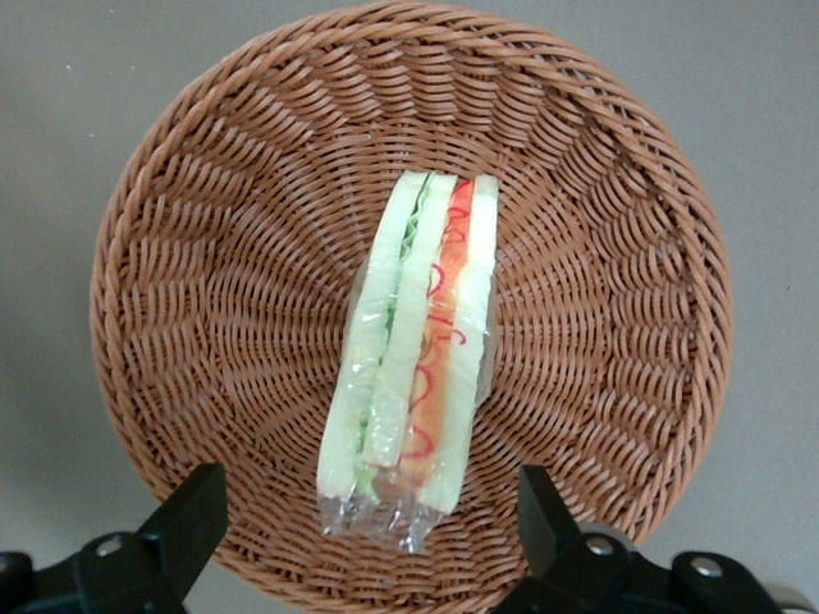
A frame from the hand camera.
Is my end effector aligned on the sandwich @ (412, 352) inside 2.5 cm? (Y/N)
N
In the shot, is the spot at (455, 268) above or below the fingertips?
above
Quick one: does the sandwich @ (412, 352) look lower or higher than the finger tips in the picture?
higher
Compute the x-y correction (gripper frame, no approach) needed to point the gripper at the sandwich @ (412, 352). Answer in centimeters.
right by 1.2 cm and up by 3.6 cm
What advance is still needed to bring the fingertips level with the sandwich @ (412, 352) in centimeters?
approximately 1.8 cm
